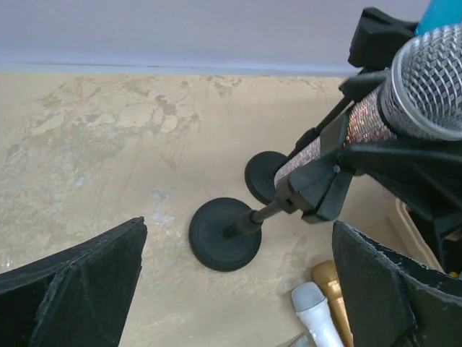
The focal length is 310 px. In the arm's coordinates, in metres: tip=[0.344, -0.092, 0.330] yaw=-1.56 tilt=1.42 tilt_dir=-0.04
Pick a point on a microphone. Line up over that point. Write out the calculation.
Microphone: at (309, 300)
Where the gripper would land: (170, 321)
Offset right in the picture ≈ 0.185 m
Offset up in the picture ≈ 0.030 m
Picture right, in the arm's axes = (cos(yaw), sin(yaw)) = (cos(-1.56), sin(-1.56)) = (0.011, -1.000)
Picture up, in the arm's axes = (-sin(yaw), cos(yaw)) = (1.000, 0.011)
Move = offset right · picture right + offset up · picture up = 0.185 · (0.011, -1.000) + 0.030 · (1.000, 0.011) = (0.032, -0.185) m
Target = tip + move = (0.344, -0.092) + (0.032, -0.185) = (0.376, -0.277) m
Length of the move = √(0.032² + (-0.185)²) = 0.188 m
Lined up before the move (within 0.02 m)? 0.188 ≥ 0.02, so no
